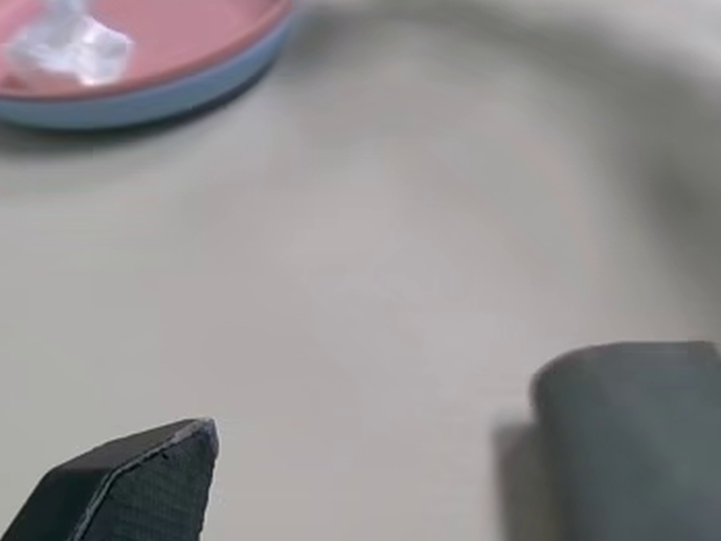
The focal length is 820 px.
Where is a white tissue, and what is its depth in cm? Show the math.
Pixel: (63, 48)
Edge pixels: (7, 60), (104, 25)
Size in pixels = sqrt((104 - 7)^2 + (60 - 25)^2) = 103 px
Real size ≈ 5.2 cm
Depth = focal length * real size / size in pixels = 820 * 5.2 / 103 = 41.4 cm
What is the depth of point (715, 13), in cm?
47.4
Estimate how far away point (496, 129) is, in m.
0.391
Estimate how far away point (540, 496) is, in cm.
24.5
